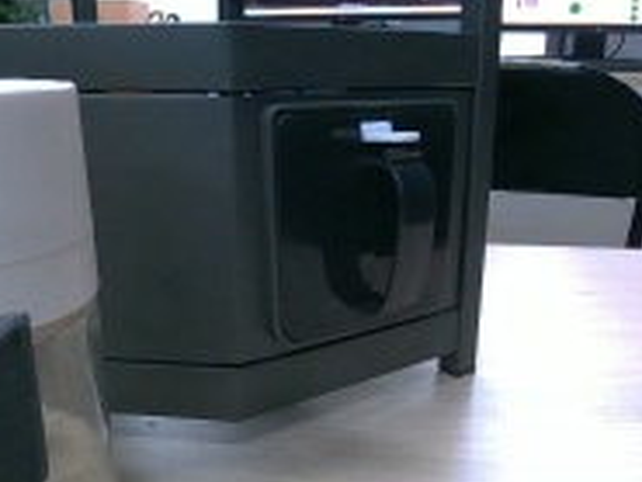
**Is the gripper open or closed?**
Can't tell from this view.

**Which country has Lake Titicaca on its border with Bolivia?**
Peru shares Lake Titicaca with Bolivia.

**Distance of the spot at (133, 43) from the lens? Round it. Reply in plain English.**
Approximately 23 cm.

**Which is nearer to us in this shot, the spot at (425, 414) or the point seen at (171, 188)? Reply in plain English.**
The point seen at (171, 188) is nearer.

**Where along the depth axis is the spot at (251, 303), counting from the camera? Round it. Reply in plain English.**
That's 25 cm.

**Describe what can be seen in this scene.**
A dark grey, box-like unit with a glossy black front panel and a curved handle stands on a pale wood-look table. To its left is part of a clear container with a white top, next to a dark object at the edge of the view. Behind are a black chair back and parts of lit screens.

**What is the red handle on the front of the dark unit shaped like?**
The handle is black, not red; it's curved.

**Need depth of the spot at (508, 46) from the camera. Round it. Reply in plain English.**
I'd estimate 193 cm.

